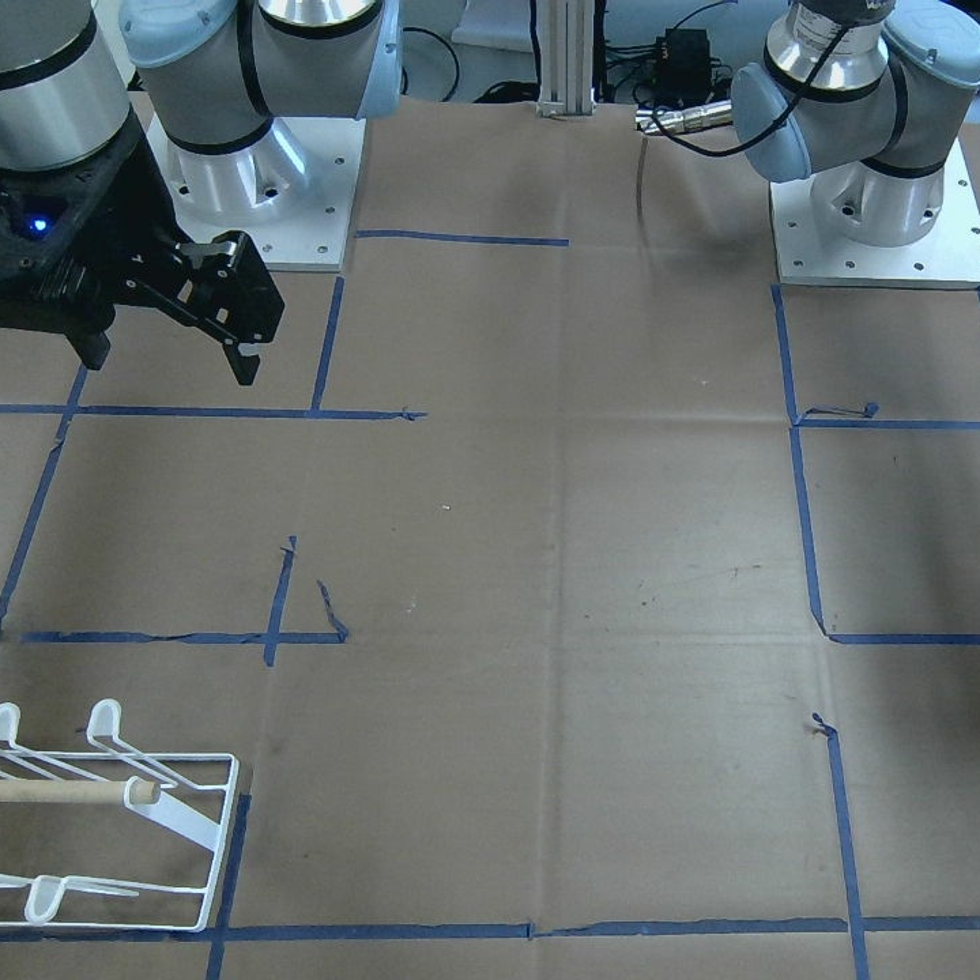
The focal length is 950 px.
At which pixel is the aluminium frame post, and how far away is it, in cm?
(565, 27), 108.8 cm
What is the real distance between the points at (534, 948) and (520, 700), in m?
0.20
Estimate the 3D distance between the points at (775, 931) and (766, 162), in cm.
70.6
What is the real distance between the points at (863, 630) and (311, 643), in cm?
49.7
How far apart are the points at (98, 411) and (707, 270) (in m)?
0.66
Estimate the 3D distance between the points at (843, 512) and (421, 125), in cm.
70.7
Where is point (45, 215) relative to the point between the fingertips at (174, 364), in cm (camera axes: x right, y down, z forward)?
1.1, -4.7, -14.5
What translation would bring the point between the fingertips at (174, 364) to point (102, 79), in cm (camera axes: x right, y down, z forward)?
5.0, -9.9, -16.9
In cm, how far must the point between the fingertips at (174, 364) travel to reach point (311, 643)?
33.5
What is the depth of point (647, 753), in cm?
80.4
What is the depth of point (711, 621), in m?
0.87
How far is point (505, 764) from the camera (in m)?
0.80
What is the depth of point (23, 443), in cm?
92.8
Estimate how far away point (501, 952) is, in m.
0.72
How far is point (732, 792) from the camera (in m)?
0.80
